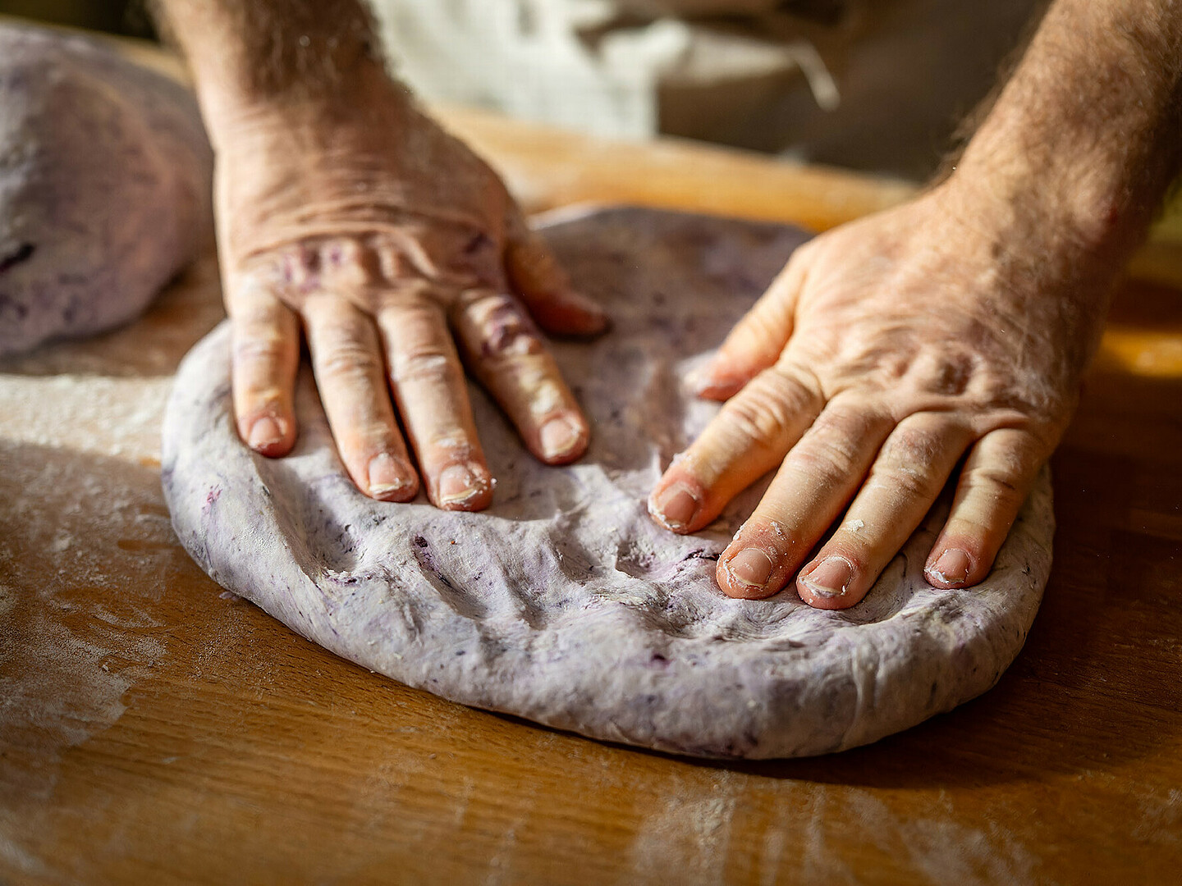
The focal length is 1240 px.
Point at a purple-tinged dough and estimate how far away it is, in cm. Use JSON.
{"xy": [596, 542], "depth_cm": 52.9}
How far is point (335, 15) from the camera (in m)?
0.659
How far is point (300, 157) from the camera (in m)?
0.636
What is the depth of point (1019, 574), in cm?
51.0
